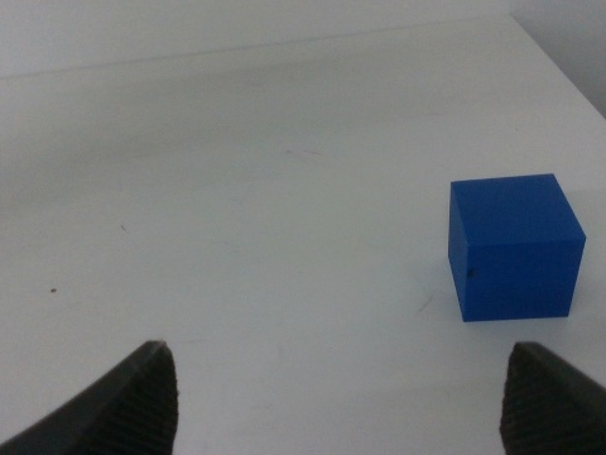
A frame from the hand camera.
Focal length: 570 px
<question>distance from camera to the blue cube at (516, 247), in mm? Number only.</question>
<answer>253</answer>
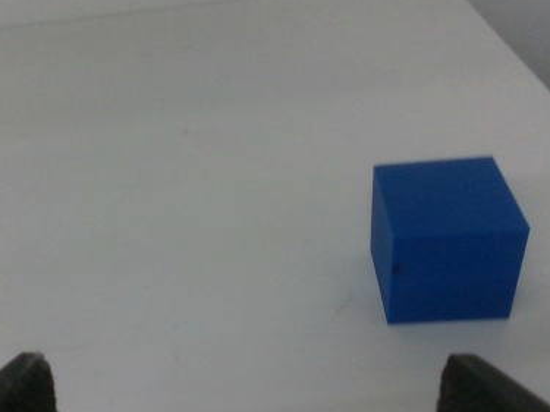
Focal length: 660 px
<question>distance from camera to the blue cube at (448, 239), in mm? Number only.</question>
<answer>264</answer>
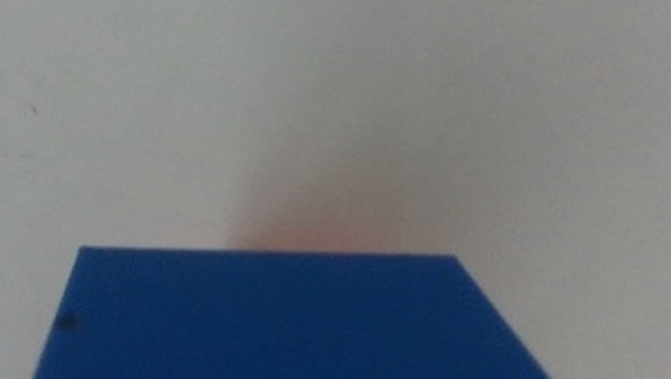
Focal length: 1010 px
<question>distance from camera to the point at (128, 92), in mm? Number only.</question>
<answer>263</answer>
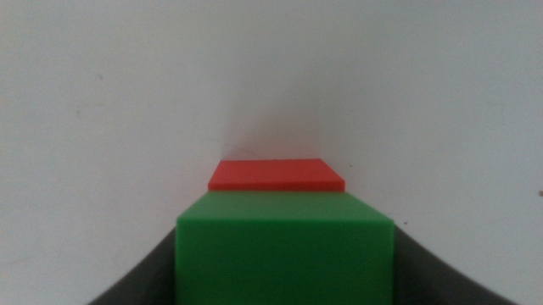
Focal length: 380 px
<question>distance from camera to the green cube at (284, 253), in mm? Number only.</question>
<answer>100</answer>
